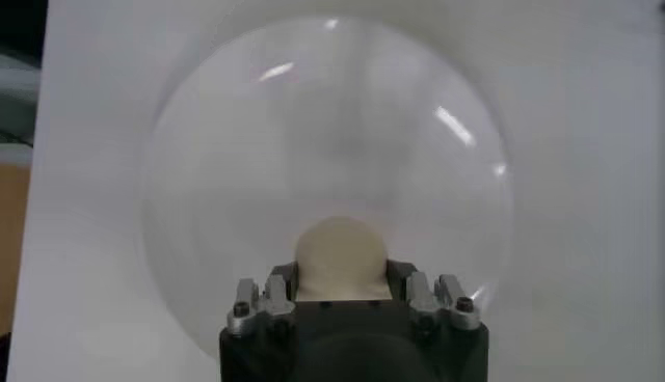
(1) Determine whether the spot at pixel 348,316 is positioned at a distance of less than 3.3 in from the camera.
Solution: nope
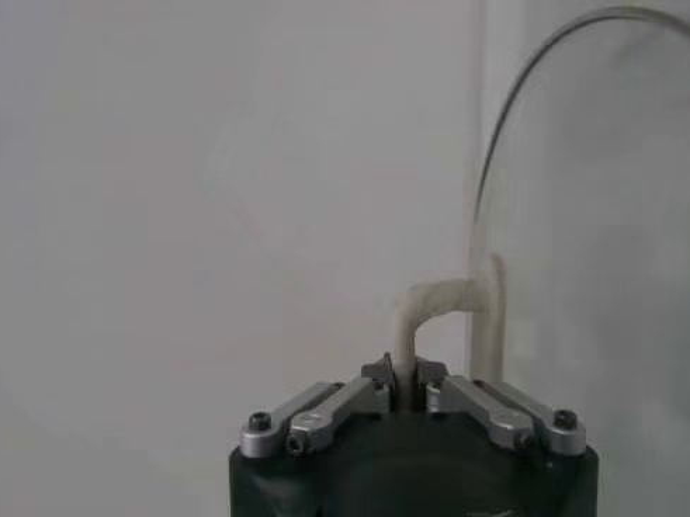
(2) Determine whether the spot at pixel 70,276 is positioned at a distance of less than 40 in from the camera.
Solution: yep
